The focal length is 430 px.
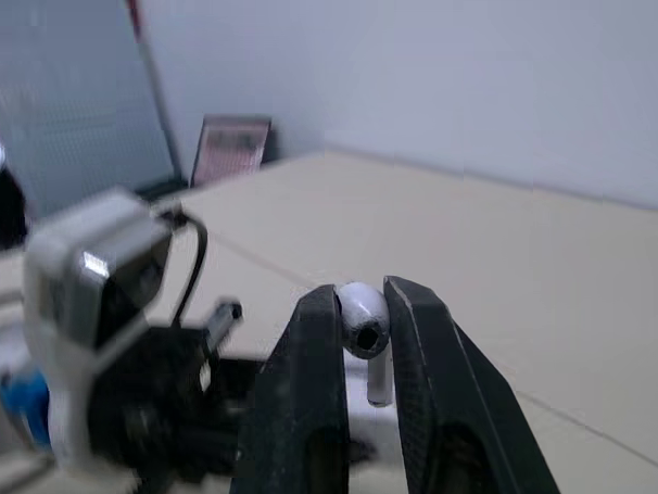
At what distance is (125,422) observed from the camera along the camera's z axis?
0.515 ft

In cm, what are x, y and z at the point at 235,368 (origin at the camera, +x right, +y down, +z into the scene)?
(-4.2, 5.4, 18.9)

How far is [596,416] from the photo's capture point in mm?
273

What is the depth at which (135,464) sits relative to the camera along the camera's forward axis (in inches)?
6.42

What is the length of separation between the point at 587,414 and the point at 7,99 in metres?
1.323

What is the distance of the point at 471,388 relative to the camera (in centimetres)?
6.4

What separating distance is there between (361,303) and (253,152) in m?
0.952

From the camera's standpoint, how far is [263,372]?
0.222ft

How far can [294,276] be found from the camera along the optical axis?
18.52 inches

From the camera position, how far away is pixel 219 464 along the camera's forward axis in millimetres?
152

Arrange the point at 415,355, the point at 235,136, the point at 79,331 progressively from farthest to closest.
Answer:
the point at 235,136 > the point at 79,331 > the point at 415,355

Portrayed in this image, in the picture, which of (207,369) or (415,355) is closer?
(415,355)

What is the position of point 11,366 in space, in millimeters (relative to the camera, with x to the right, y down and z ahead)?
(-135, 51, 177)

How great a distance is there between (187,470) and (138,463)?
0.021 metres

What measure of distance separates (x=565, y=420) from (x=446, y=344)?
263 millimetres

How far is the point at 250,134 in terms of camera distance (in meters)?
0.999

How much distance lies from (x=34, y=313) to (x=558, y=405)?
306 mm

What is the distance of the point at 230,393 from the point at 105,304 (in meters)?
0.072

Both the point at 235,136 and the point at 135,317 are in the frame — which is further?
the point at 235,136

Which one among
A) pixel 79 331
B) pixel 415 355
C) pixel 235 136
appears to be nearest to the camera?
pixel 415 355

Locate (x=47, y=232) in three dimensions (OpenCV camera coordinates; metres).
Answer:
(-0.093, -0.005, 0.139)

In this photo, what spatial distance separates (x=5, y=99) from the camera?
1.038 metres
